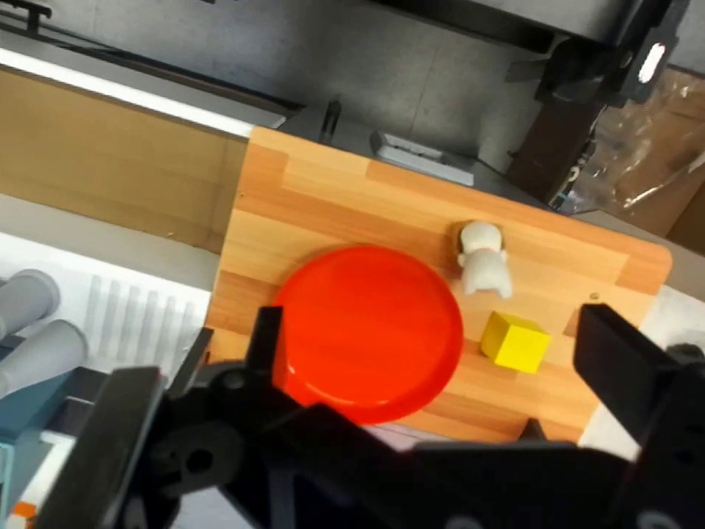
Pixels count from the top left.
depth reading for the bench @ (342, 190) (mm): 477
the yellow block @ (515, 342) distance from viewpoint (mm): 493
the orange plate @ (371, 330) depth (mm): 520
sensor-to-surface at (175, 120) distance (mm): 539
est. distance the bench @ (342, 190) to the yellow block @ (515, 342) (mm): 208
